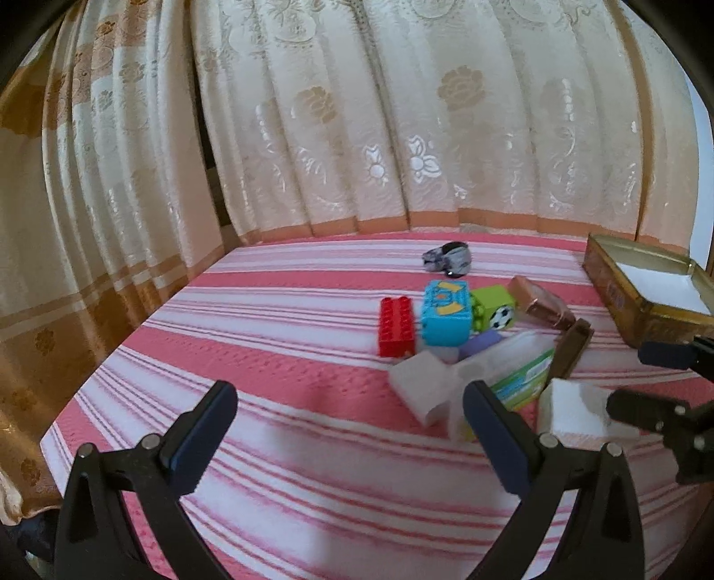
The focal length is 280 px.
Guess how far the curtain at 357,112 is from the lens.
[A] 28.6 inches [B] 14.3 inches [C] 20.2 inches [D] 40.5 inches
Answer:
B
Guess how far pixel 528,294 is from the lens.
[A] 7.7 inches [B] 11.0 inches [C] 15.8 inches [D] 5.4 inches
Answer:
A
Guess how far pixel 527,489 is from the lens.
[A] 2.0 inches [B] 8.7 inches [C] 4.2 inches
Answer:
A
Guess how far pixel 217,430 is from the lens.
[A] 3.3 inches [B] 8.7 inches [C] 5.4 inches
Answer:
A
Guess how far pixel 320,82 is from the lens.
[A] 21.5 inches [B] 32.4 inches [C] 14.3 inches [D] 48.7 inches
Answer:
C
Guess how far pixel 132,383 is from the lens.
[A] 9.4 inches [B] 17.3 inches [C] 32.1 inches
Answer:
A
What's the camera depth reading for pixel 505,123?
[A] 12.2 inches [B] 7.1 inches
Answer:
A
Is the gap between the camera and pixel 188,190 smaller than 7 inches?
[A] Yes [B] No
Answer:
B
